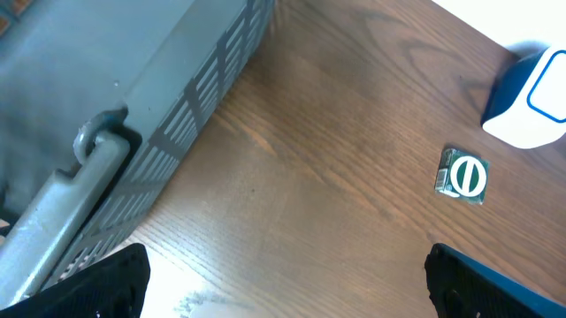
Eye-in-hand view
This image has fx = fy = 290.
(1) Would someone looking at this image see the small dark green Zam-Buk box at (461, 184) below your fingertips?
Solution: No.
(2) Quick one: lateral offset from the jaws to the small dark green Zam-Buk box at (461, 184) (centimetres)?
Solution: That's 24.8 centimetres right.
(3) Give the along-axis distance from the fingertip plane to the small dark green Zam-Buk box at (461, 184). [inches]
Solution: That'd be 10.8 inches.
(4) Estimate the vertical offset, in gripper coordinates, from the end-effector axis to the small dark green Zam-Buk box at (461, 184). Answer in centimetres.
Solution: It's 13.6 centimetres down in the gripper's frame.
